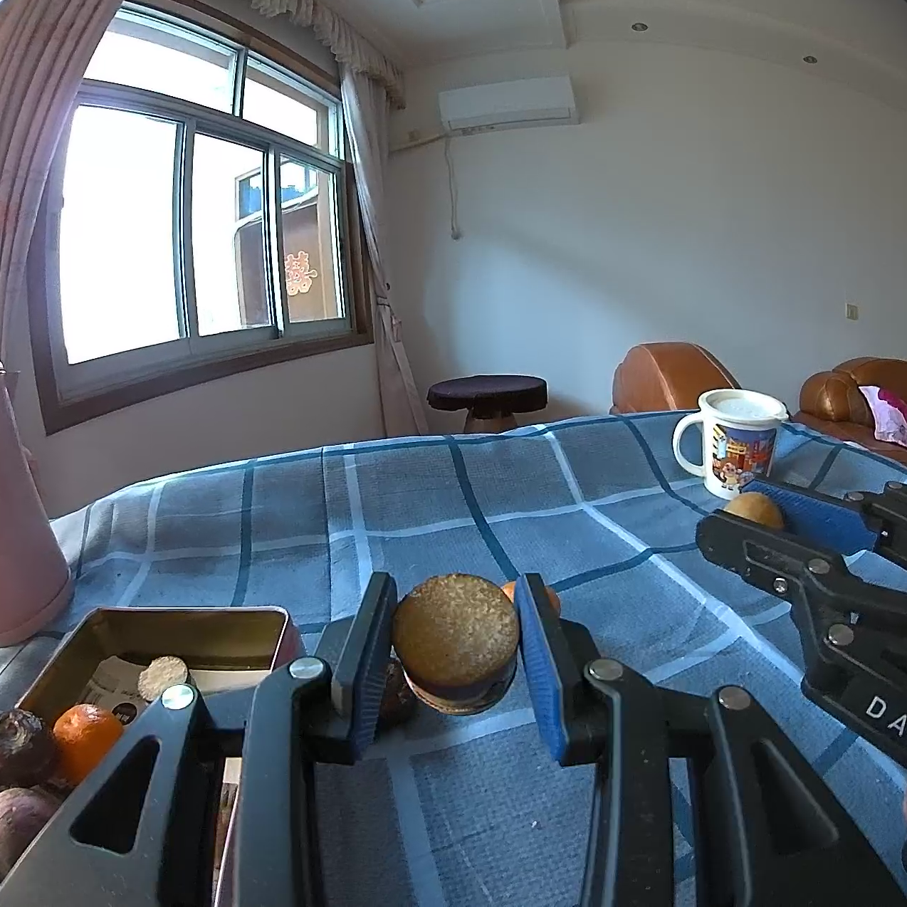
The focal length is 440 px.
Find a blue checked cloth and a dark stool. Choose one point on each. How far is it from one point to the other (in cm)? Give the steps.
Blue checked cloth: pixel (456, 811), depth ≈ 13.9 cm
Dark stool: pixel (492, 401), depth ≈ 208.3 cm
Difference in the image plane ≈ 51.9 cm
Depth difference = 208.3 - 13.9 = 194.4 cm
Straight-line distance = √(difference in the image plane² + depth difference²) = √(51.9² + 194.4²) = 201.2 cm
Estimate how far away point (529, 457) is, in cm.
43.3
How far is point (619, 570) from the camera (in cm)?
29.5
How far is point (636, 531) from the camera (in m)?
0.340
